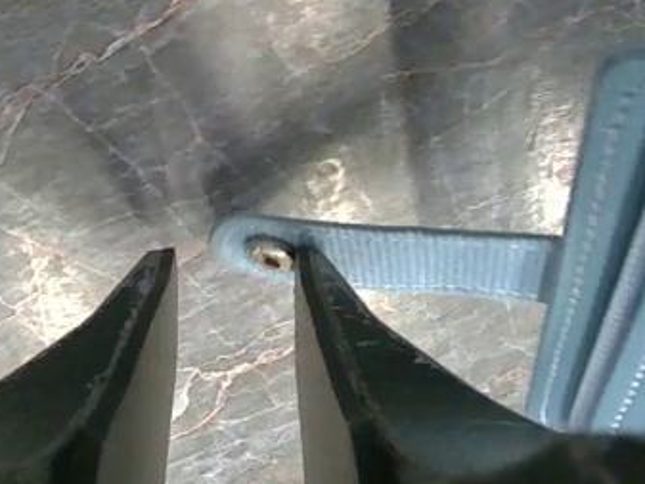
Input: Range to pixel (x=452, y=343) (mm)?
Output: approximately 209 millimeters
Input: the depth at pixel (x=18, y=134) (mm)?
Output: approximately 130 millimeters
Input: Quick one: depth of pixel (x=261, y=23) (mm)?
Output: approximately 132 millimeters
Input: pixel (x=425, y=102) further from lens than pixel (x=200, y=71)
Output: yes
Input: Kindly provide the distance between pixel (x=255, y=81) and pixel (x=261, y=23). (Unit: mm)
Output: approximately 11 millimeters
Input: Depth reading at pixel (x=255, y=81) (mm)?
Output: approximately 139 millimeters
